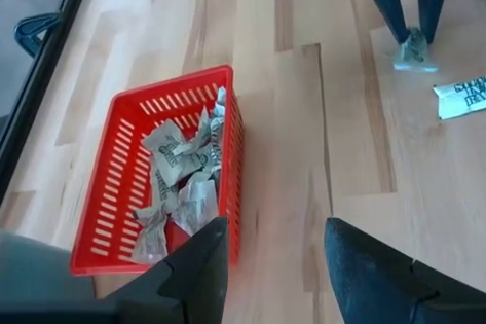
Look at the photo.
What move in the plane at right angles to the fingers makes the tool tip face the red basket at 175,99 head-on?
Left by 7.2cm and up by 1.9cm.
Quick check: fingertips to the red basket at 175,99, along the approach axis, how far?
18.8cm.
